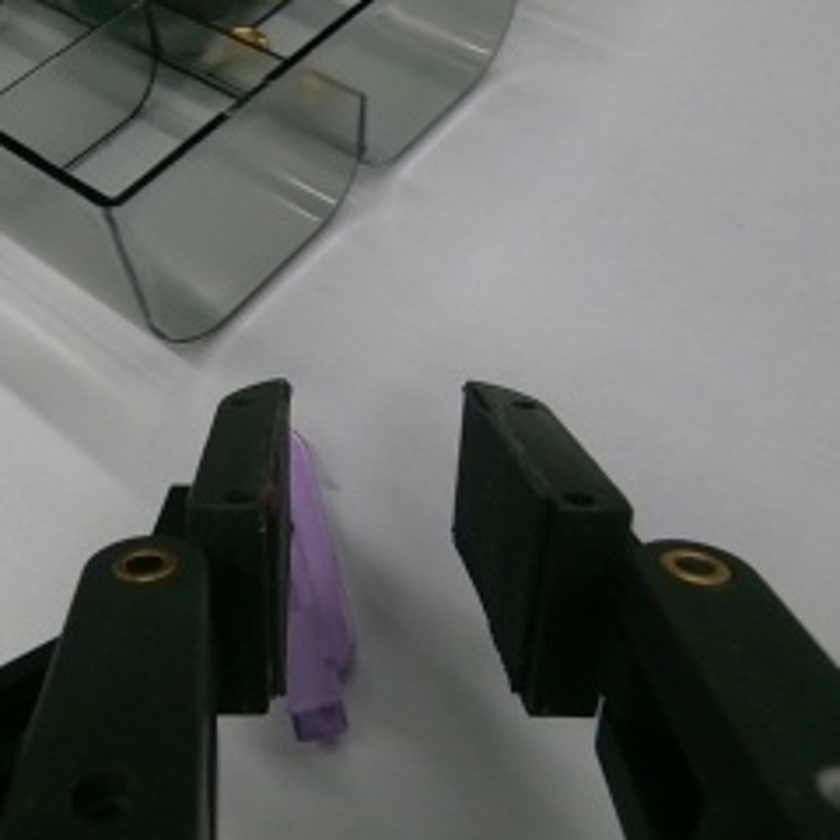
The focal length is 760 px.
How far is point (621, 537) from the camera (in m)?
0.070
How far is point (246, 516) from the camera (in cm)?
6.9
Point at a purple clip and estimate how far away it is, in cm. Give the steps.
Position in the image: (323, 635)
Endpoints: (320, 495), (320, 740)
Size in pixels = 740 - 495 = 245 px
Real size: about 3.8 cm
Distance from the camera = focal length * real size / size in pixels = 760 * 3.8 / 245 = 11.8 cm
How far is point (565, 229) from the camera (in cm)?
16.1
